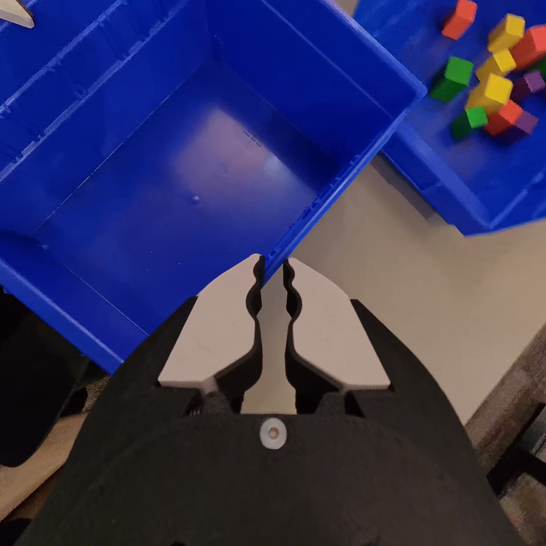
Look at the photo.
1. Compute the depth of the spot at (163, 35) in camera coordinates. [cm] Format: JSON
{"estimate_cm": 19}
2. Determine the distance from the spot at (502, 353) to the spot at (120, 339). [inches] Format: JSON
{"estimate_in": 15}
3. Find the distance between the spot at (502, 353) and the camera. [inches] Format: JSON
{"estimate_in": 10}
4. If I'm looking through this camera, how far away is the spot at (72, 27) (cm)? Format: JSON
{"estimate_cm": 15}
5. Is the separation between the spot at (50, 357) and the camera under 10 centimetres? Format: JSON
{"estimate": false}
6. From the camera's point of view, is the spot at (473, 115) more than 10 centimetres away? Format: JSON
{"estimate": true}
